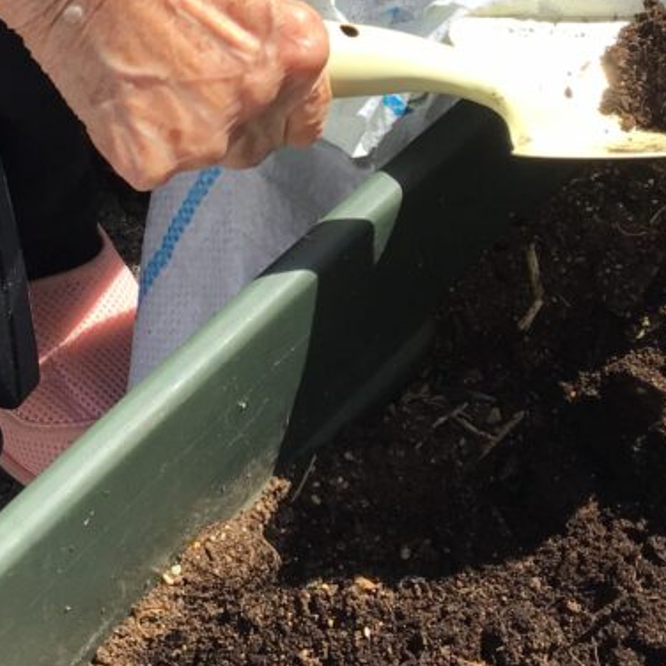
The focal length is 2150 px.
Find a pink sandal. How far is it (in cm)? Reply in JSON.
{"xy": [71, 360], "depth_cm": 98.9}
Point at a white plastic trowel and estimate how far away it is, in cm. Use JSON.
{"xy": [525, 85], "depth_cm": 80.6}
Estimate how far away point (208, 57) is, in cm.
74.4
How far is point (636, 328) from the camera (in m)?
0.846
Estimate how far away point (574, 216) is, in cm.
86.2
